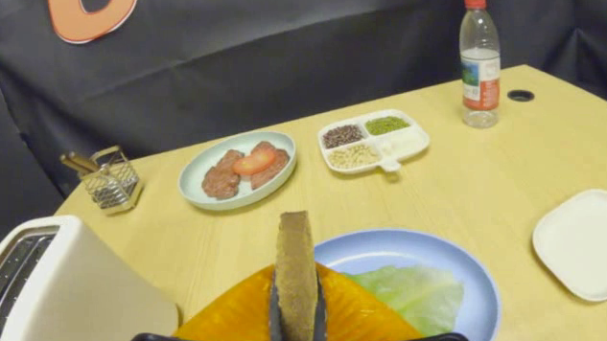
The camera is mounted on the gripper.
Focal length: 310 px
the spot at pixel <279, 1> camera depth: 59.9 cm
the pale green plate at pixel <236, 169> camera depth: 48.2 cm
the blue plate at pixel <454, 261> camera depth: 23.5 cm
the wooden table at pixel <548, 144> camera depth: 34.2 cm
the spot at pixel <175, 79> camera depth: 67.4 cm
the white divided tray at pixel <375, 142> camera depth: 45.6 cm
